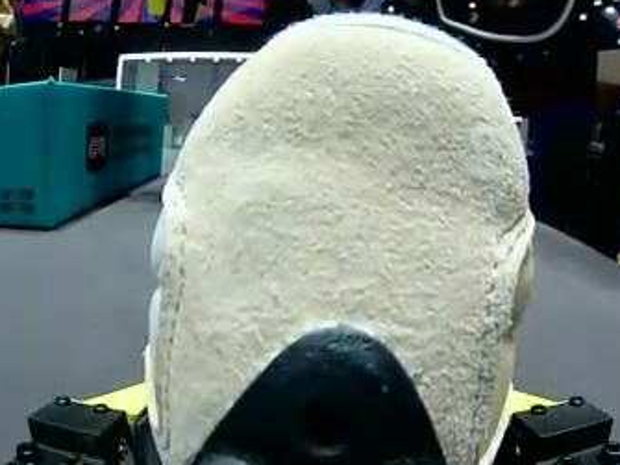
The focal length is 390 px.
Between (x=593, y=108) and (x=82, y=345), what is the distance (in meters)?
5.044

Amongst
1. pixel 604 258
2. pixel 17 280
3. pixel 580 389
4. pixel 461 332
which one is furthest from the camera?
pixel 604 258

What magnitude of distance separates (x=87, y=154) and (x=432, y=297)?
0.434m

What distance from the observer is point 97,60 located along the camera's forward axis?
4547 mm

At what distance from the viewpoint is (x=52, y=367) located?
14.2 cm

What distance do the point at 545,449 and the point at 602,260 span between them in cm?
43.5

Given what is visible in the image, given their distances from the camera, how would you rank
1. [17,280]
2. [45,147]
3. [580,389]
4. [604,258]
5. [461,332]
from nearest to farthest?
1. [461,332]
2. [580,389]
3. [17,280]
4. [45,147]
5. [604,258]

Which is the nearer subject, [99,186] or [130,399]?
[130,399]

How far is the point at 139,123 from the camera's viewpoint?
0.523 metres

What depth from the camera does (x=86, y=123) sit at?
1.194 feet

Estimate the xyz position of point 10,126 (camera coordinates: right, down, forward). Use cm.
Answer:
(-28.9, -10.2, 28.5)

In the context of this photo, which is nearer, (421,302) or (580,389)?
(421,302)

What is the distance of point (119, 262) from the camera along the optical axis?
268 millimetres

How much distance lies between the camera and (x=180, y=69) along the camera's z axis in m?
4.926

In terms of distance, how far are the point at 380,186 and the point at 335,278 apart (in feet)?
0.041

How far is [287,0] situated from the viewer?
4.890 metres

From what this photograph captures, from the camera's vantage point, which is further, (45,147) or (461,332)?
(45,147)

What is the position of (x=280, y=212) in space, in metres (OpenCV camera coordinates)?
(-0.004, -0.003, 0.048)

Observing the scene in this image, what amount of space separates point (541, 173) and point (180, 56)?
5026 millimetres

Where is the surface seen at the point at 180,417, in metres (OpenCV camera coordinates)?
(-0.018, 0.025, 0.048)

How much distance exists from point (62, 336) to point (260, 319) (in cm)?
17.6

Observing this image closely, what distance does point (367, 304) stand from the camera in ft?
0.151

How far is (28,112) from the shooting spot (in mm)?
283
